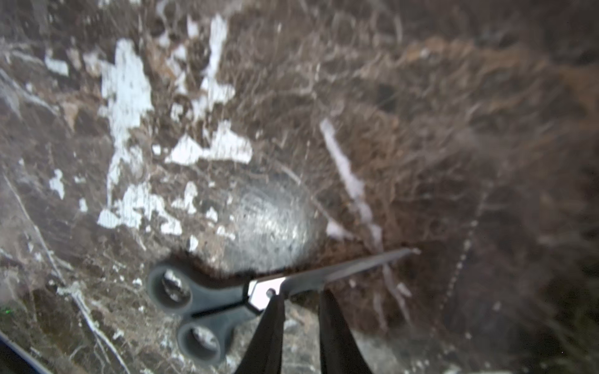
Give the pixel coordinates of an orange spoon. I don't see the orange spoon anywhere in the frame.
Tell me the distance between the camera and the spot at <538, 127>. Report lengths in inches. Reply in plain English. About 2.5 inches.
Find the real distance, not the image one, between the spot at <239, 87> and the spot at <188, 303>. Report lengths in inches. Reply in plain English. It's about 4.5 inches.
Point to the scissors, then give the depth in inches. <224, 299>, 4.4 inches
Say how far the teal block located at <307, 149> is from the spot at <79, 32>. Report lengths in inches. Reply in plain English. I don't see a teal block.
